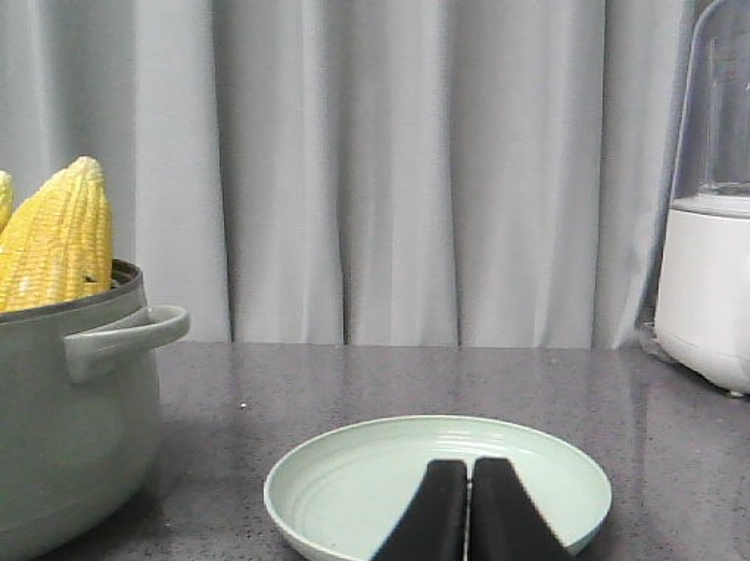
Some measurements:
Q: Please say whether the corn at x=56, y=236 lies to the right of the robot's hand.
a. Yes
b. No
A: b.
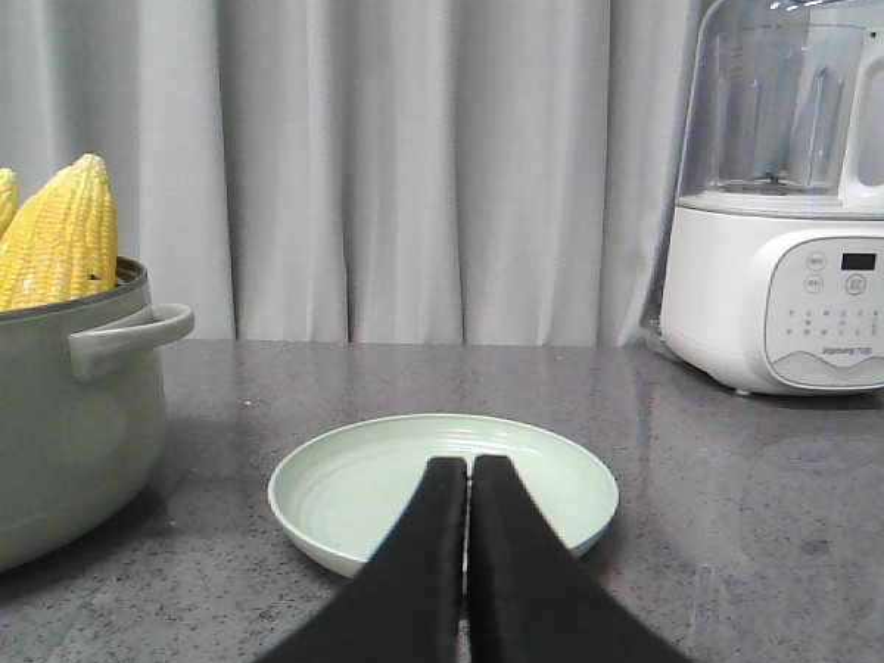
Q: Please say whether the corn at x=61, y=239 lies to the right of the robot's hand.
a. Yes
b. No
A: b.
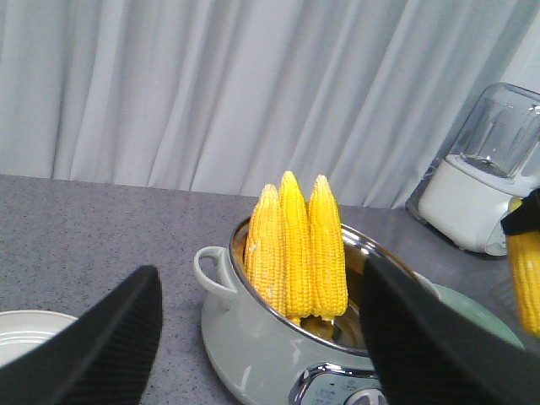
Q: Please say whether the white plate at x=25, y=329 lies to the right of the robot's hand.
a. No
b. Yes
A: a.
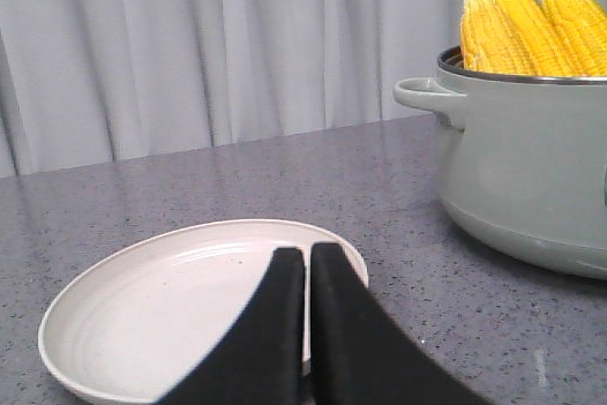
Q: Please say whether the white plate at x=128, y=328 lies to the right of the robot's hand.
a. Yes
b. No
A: b.
